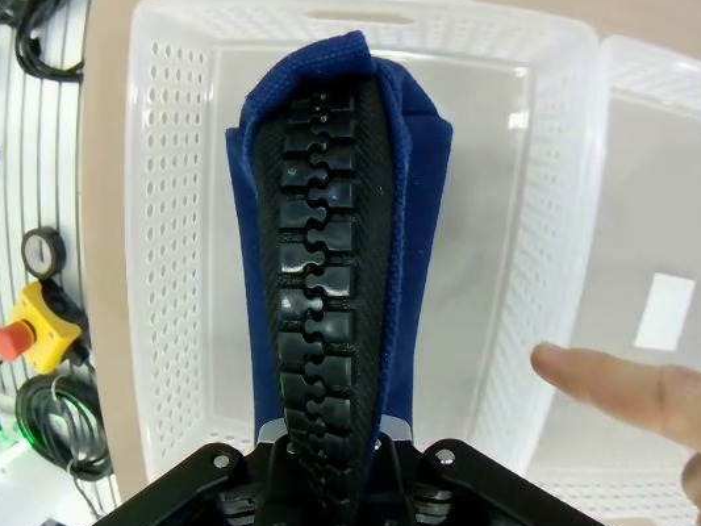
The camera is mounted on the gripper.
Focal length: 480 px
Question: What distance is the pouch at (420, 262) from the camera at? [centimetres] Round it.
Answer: 13cm

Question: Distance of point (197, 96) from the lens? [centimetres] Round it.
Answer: 26cm

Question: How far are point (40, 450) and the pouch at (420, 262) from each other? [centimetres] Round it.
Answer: 63cm

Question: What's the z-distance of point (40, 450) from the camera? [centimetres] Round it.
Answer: 51cm

